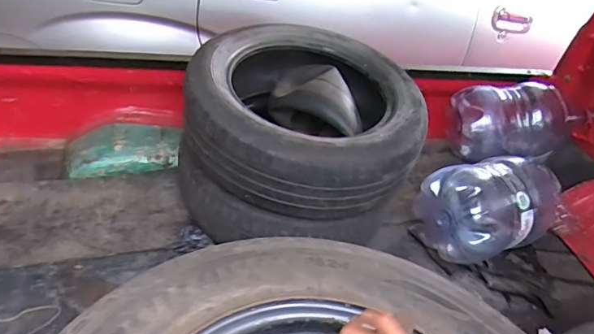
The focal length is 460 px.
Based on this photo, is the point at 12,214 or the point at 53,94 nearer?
the point at 12,214

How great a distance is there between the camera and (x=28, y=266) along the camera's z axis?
1035mm

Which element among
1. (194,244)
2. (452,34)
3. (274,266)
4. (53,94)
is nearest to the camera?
(274,266)

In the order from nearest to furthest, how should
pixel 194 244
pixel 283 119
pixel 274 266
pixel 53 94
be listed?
pixel 274 266, pixel 194 244, pixel 283 119, pixel 53 94

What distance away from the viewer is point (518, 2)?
1.681m

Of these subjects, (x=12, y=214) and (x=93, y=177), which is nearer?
(x=12, y=214)

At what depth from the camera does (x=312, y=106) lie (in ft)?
3.597

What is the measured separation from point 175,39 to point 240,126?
801 mm

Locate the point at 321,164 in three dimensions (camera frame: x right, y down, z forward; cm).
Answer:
(4.6, -0.5, 88.1)

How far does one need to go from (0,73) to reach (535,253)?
1.547 metres

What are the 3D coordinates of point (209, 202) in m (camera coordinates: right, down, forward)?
(-0.201, 0.082, 1.052)

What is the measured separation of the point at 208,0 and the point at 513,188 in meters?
1.067

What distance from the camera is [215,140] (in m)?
0.935

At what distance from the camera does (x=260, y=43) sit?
3.806ft

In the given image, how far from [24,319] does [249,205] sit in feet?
1.687

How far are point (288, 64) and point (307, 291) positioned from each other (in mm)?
1081

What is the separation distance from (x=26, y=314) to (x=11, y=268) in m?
0.129

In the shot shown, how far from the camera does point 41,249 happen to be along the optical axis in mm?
1071

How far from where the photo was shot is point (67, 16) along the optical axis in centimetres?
147.6

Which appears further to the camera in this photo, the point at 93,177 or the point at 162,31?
the point at 162,31

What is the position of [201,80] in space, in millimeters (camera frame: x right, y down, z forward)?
(-205, -184, 983)

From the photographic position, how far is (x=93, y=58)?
1272 mm

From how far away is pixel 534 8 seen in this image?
5.378 feet
